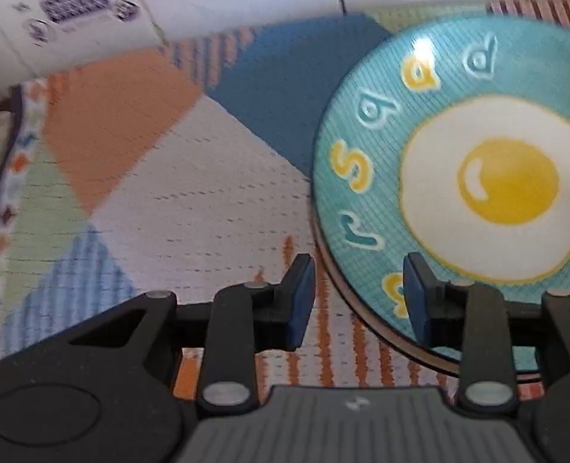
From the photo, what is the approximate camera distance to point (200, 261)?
0.263 m

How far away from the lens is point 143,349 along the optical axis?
7.8 cm

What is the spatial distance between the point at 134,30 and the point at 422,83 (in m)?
0.236

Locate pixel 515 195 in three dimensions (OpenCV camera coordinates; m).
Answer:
(0.116, -0.016, 0.206)

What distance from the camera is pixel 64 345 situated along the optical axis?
0.076m

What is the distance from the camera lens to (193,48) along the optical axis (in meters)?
0.327

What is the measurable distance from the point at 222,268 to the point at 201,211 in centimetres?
4.0

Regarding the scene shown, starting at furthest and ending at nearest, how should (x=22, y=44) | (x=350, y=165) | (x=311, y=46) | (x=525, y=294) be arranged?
(x=22, y=44) → (x=311, y=46) → (x=350, y=165) → (x=525, y=294)

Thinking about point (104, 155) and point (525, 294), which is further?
point (104, 155)

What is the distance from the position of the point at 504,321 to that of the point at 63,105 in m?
0.375

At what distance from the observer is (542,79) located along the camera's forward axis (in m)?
0.219

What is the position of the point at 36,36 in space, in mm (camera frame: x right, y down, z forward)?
(-226, -157, 325)

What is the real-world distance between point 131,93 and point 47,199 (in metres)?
0.106

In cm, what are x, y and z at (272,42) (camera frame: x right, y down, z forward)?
(-1.2, -13.8, 31.1)

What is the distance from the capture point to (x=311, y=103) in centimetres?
28.4

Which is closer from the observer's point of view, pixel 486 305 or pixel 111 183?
pixel 486 305

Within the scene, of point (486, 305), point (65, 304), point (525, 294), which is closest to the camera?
point (486, 305)

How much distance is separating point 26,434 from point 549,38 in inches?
11.21

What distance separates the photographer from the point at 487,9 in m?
0.277

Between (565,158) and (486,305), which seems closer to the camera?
(486,305)

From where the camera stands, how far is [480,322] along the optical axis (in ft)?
0.270

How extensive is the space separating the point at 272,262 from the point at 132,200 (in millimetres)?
109

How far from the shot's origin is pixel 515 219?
0.665 feet
